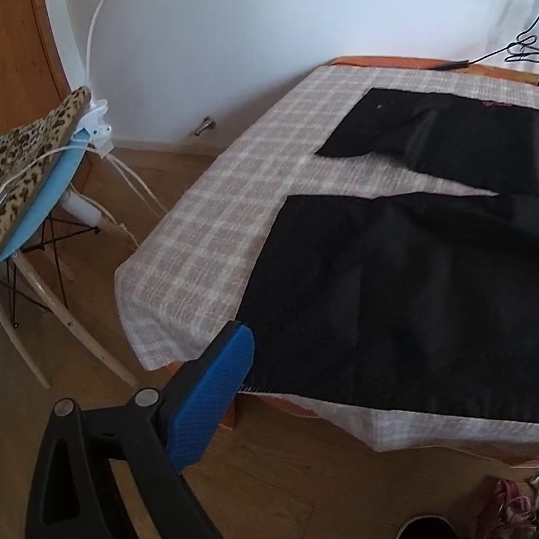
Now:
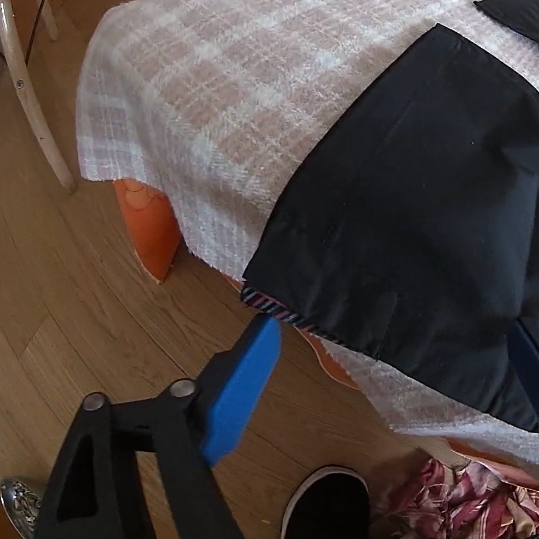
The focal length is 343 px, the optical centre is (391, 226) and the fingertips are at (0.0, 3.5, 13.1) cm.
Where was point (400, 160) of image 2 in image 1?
[276, 299]
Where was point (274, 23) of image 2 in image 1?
[203, 250]
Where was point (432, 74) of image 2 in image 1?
[286, 238]
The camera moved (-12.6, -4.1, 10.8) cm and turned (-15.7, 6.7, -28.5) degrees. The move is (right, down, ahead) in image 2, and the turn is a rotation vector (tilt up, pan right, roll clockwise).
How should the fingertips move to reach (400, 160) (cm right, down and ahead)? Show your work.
In image 1: (276, 299)
Lens distortion: too large to triangulate
Depth by eye: about 14.2 cm
Right of the camera = (x - centre x) * depth / focal length = (400 - 391) * 14.2 / 343 = 0.4 cm
Down from the camera = (y - centre y) * depth / focal length = (160 - 226) * 14.2 / 343 = -2.7 cm
From the fingertips = (right, down, depth) - fingertips = (0.4, -2.7, 14.2) - (0.0, 3.5, 13.1) = (0.4, -6.2, 1.1) cm
Would closing now pinch that exact spot? no
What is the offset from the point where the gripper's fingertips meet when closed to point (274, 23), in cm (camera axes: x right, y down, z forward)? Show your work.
In image 1: (203, 250)
Lens distortion: too large to triangulate
Depth by eye: about 15.8 cm
Right of the camera: about -6.5 cm
Down from the camera: about -11.3 cm
From the fingertips = (right, down, depth) - fingertips = (-6.5, -11.3, 15.8) - (0.0, 3.5, 13.1) = (-6.5, -14.8, 2.7) cm
Would closing now pinch that exact spot? no
